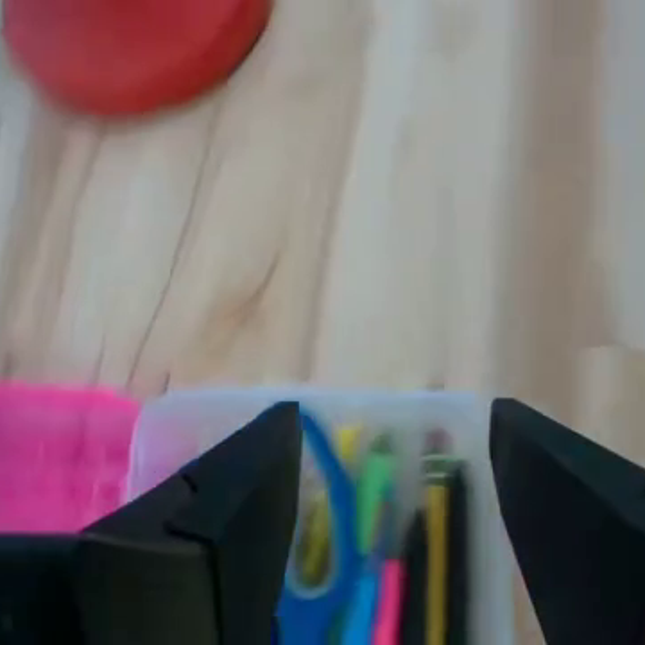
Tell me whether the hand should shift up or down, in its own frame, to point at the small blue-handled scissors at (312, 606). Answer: down
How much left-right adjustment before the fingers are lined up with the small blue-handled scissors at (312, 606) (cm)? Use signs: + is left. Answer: +2.2
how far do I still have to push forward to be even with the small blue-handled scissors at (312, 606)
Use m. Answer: 0.056
